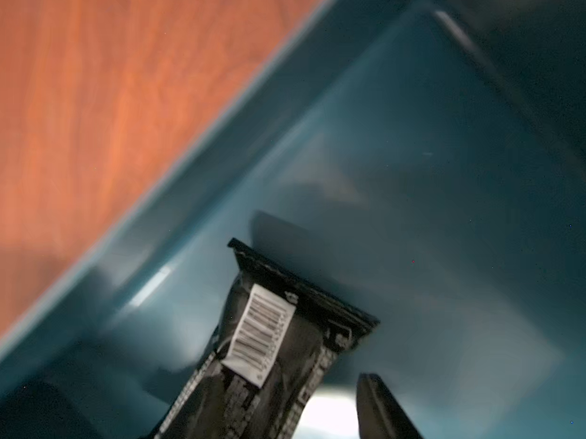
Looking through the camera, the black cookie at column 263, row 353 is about 94 millimetres away.
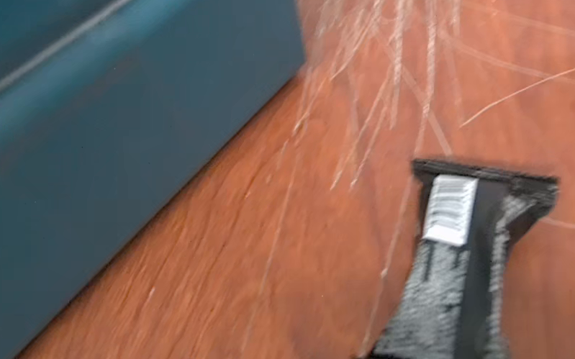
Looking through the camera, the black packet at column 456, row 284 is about 130 millimetres away.
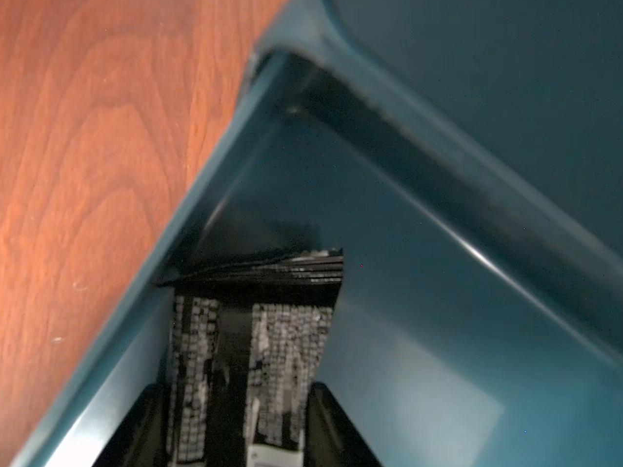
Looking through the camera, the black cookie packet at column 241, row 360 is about 80 millimetres away.
